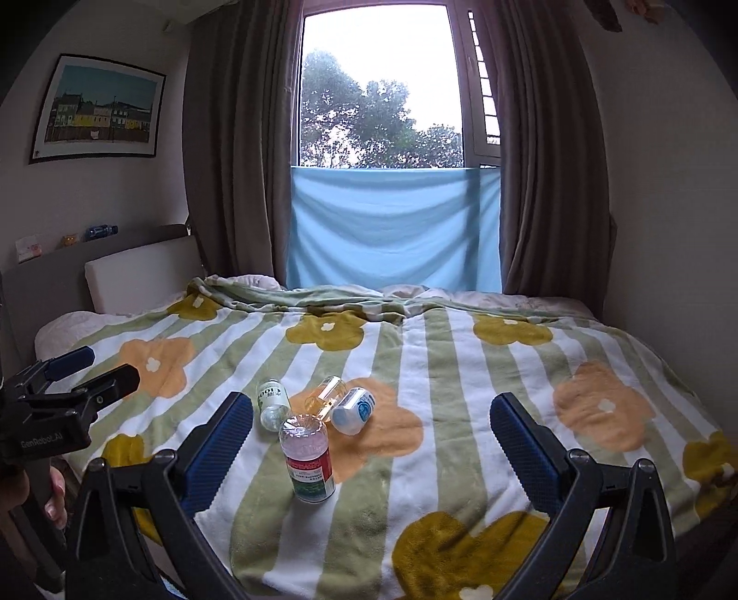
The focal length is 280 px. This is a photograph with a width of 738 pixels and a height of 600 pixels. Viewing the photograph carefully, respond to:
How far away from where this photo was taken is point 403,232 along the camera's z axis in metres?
1.270

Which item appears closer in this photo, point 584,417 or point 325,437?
point 325,437

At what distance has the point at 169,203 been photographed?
1054 millimetres

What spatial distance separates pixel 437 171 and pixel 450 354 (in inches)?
34.55

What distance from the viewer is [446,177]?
3.775 ft

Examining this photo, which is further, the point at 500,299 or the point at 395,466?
the point at 500,299

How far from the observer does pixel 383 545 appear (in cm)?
26.1

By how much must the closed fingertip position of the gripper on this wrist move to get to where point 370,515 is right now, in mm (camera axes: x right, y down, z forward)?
(-3, 230, 172)

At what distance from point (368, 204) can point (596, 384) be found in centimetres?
113.6

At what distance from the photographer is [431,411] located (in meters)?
0.513

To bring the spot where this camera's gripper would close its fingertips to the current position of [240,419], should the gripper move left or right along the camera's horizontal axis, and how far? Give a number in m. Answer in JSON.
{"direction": "left", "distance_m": 0.053}

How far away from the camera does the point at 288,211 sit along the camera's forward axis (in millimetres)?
1172

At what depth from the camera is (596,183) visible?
30.71 inches

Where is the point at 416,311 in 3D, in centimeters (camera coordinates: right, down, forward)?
(14.5, -0.1, 90.6)

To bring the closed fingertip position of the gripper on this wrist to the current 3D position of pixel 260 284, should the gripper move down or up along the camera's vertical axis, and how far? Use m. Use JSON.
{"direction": "up", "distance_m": 0.142}

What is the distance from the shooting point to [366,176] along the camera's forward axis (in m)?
1.202

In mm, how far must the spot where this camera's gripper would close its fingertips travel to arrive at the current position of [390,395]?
455

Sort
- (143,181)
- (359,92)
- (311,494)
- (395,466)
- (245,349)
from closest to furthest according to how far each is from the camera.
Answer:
1. (311,494)
2. (395,466)
3. (245,349)
4. (143,181)
5. (359,92)

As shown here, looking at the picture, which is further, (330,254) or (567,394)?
(330,254)

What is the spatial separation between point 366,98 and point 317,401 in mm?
1355

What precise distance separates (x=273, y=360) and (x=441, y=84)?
1.396 metres

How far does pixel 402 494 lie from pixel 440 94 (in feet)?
4.922

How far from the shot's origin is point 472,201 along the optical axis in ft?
3.858

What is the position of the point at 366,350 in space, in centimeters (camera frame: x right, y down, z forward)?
(-1.2, 10.0, 73.7)

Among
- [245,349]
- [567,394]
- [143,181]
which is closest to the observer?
[567,394]

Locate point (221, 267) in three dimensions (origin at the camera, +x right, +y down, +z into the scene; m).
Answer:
(-0.708, -0.209, 1.202)

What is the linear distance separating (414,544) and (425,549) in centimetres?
1.6
